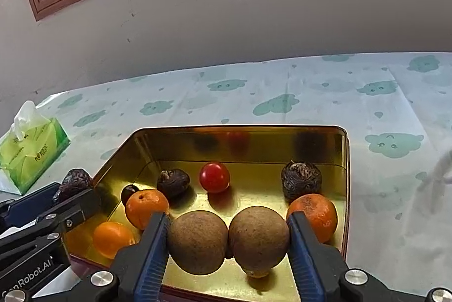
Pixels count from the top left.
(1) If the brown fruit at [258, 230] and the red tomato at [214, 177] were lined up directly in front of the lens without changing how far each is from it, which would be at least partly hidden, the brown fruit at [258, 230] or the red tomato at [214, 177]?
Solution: the red tomato
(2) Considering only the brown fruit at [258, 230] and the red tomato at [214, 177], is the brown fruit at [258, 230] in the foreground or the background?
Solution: the foreground
